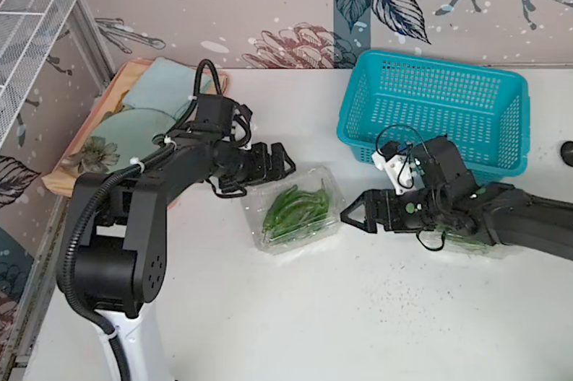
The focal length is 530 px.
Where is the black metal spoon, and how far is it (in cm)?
(570, 151), 105.4 cm
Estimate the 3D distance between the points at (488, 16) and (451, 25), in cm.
8.1
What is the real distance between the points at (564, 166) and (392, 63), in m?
0.40
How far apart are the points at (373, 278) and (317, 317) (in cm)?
11.5
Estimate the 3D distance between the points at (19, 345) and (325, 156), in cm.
62.6
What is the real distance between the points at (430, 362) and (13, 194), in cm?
76.6
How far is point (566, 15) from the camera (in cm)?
116.2
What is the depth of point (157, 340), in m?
0.63
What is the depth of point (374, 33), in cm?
120.9
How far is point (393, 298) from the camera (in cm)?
88.8
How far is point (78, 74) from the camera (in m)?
1.17
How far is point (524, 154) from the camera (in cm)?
95.4
